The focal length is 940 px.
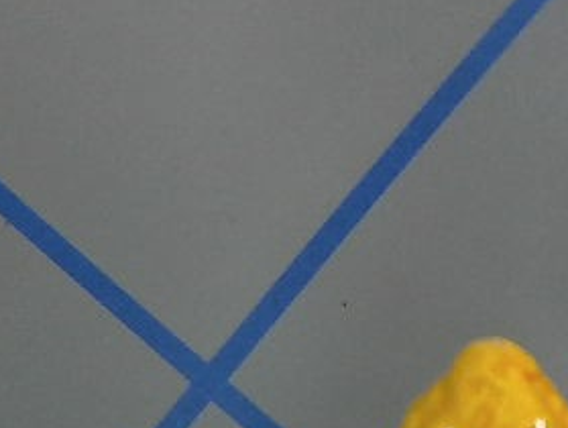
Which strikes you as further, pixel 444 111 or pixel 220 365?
pixel 220 365

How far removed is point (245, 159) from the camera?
0.368 metres

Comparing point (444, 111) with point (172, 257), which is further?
point (172, 257)

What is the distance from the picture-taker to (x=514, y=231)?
0.346 meters

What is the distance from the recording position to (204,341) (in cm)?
37.5

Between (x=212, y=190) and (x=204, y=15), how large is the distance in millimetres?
68

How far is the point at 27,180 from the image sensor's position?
38.8 cm

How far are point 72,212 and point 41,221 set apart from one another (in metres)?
0.013

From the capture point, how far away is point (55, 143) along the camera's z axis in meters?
0.384

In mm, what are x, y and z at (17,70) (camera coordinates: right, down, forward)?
(-105, -58, 386)

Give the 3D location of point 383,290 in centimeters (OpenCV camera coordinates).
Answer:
(3.8, 2.9, 35.8)

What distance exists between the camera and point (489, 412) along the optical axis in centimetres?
17.0

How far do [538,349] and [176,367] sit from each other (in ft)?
0.456

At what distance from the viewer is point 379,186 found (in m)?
0.356

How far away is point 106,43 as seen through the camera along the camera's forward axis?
1.238 ft

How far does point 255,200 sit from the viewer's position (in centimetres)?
36.8

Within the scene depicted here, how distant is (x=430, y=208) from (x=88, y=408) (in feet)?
0.507

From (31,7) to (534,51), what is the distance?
0.199 meters

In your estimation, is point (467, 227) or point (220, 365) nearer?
point (467, 227)

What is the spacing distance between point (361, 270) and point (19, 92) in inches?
6.04

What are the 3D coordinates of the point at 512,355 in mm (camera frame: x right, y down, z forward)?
(44, 27, 179)
